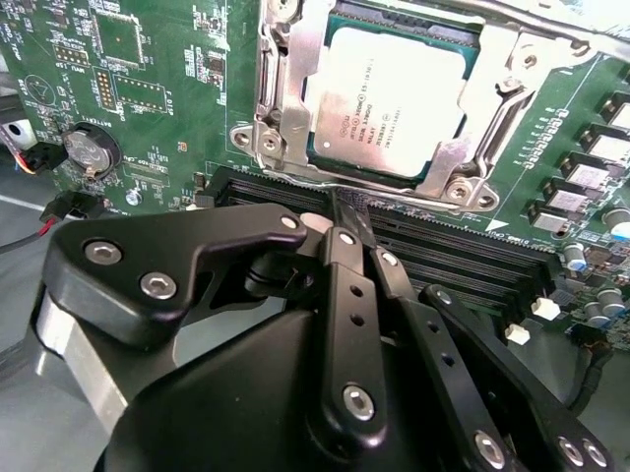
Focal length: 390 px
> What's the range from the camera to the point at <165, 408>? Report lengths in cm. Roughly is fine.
6
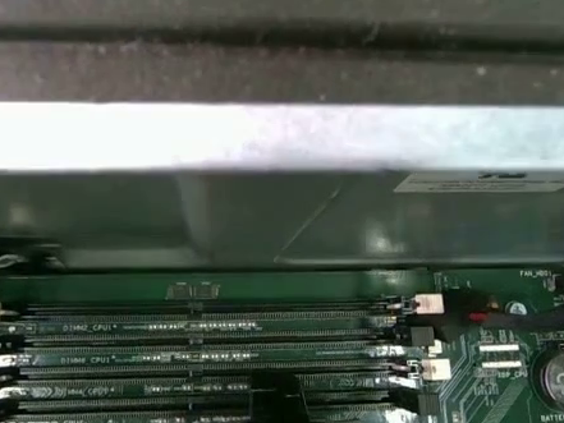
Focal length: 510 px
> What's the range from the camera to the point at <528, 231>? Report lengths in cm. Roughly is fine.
14
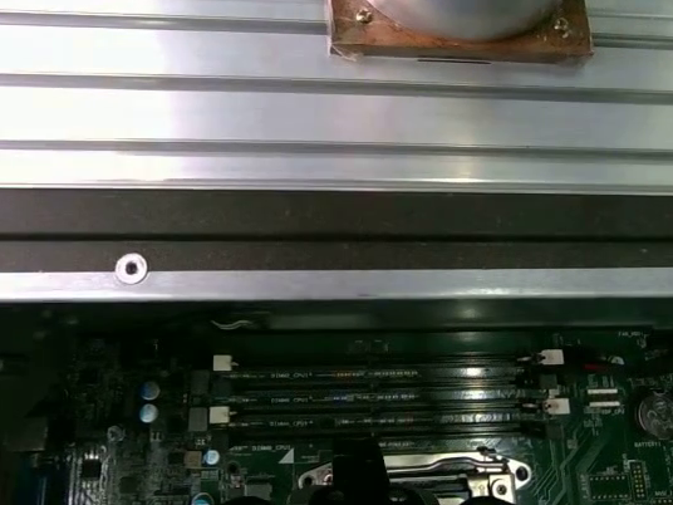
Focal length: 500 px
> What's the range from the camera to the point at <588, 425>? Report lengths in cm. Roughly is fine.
23
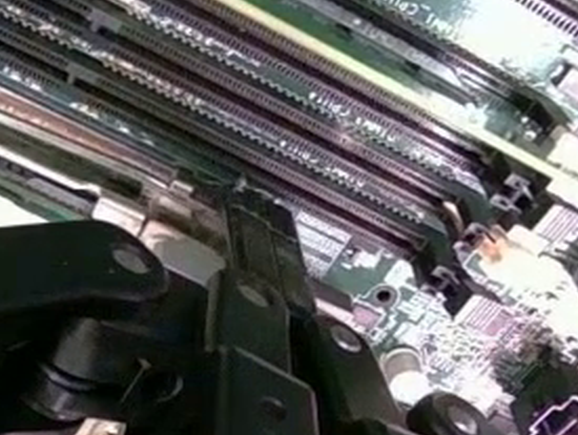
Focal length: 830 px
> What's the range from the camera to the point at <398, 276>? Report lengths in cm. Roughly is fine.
17
